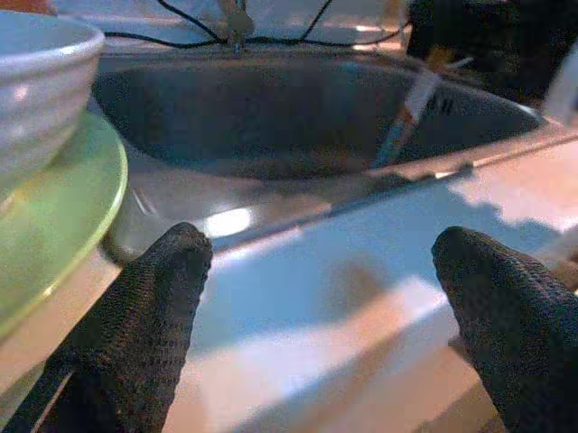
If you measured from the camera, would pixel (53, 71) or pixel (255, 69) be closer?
Pixel (53, 71)
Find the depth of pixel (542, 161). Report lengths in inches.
10.9 inches
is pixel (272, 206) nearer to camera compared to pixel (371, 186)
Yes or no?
Yes
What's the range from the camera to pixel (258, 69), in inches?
20.4 inches
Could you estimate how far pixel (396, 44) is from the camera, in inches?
28.6 inches
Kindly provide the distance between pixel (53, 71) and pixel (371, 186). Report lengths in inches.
6.3 inches
